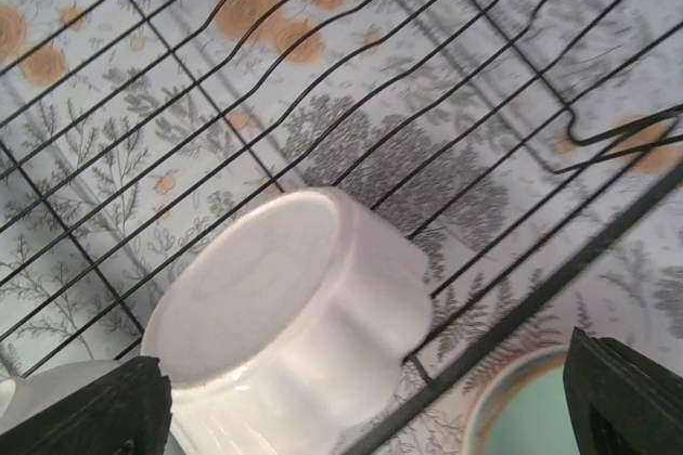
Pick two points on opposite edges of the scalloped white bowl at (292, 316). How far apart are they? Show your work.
Actual size ≈ 12.0 cm
Opposite edges: (182, 445), (391, 227)
Size in pixels = √((391 - 182)² + (445 - 227)²) = 302 px
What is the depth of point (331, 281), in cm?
16.8
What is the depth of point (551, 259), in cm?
29.9
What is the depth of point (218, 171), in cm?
30.4
